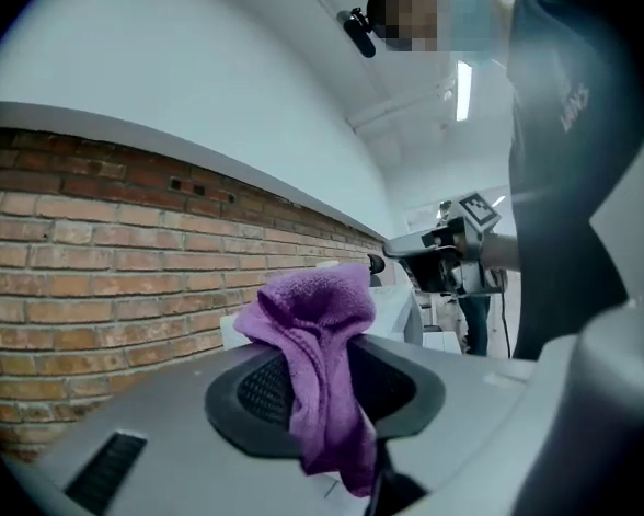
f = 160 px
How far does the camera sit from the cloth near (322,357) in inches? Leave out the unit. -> 3.8
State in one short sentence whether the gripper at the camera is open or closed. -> The gripper looks closed on what it is holding.
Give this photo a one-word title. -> Cloth
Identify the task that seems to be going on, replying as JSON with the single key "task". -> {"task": "handling a purple cloth with a gripper"}
